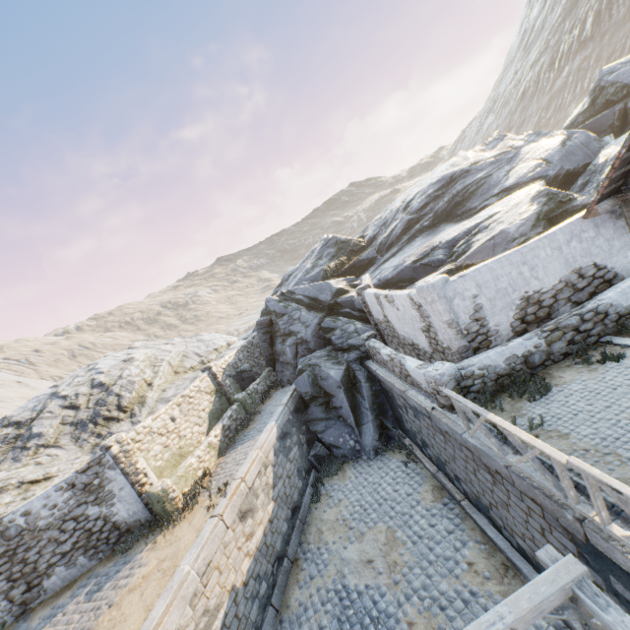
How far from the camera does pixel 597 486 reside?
4.05 m

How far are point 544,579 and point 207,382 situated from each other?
14124 millimetres

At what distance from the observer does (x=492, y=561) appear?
7703 millimetres

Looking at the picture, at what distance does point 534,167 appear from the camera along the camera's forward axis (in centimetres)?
1731

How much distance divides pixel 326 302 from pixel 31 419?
18.4 m

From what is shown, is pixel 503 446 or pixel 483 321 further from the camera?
pixel 483 321

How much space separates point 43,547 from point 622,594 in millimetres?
14426

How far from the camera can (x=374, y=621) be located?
25.6 feet

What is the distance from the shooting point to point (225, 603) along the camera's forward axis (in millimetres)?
8164

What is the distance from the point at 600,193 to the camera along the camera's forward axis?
7031 mm

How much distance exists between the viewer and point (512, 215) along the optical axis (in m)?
12.2

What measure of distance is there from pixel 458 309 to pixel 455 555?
6.45 m

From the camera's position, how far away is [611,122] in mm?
19328

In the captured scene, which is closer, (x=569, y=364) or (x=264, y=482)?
(x=569, y=364)

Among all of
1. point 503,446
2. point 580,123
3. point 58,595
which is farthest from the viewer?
point 580,123

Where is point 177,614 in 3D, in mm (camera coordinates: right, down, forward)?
(-3067, 6694, 7035)

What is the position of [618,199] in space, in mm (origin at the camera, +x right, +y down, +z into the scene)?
(7057, -2688, 7320)

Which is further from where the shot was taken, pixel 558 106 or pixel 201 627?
pixel 558 106

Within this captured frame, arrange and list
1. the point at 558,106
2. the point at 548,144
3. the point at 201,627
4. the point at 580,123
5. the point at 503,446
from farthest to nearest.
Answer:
the point at 558,106 → the point at 580,123 → the point at 548,144 → the point at 201,627 → the point at 503,446

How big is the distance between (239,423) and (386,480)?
704cm

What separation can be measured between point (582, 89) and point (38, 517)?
101 meters

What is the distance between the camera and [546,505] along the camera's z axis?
17.3 ft

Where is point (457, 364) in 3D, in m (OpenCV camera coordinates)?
(3.76, 1.32, 8.34)
